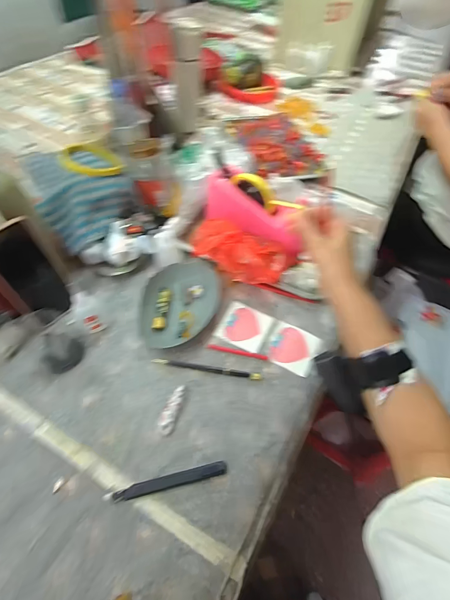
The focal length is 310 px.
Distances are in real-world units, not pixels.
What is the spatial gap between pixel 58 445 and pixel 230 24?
1674mm

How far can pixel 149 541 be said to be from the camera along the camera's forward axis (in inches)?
13.87

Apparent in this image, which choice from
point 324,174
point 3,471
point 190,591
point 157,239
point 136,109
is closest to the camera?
point 190,591

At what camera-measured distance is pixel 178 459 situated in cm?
39.9

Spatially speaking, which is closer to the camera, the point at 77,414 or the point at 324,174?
the point at 77,414

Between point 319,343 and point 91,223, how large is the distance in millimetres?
431

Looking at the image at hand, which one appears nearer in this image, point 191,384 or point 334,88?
point 191,384

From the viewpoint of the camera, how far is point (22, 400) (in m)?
0.431

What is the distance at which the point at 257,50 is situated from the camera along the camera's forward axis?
1225 millimetres

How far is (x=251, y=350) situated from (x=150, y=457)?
8.01 inches

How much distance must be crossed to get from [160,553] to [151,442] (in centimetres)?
11.7

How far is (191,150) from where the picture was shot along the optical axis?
654 mm

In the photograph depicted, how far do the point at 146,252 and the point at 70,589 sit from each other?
0.447 m

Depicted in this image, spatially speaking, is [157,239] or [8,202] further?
[157,239]

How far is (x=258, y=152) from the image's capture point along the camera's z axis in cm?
73.1

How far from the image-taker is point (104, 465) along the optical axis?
0.395m

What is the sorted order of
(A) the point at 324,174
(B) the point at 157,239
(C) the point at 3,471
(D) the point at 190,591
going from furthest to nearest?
(A) the point at 324,174, (B) the point at 157,239, (C) the point at 3,471, (D) the point at 190,591

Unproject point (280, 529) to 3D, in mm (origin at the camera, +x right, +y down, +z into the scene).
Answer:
(164, 680, 921)

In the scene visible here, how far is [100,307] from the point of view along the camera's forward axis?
20.28 inches

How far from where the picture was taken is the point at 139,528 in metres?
0.359

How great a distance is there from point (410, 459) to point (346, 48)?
1.268 meters

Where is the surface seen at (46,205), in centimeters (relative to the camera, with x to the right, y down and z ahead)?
(-29.1, -15.4, 50.8)

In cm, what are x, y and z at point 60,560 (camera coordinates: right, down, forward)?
(-17.9, 28.4, 33.9)
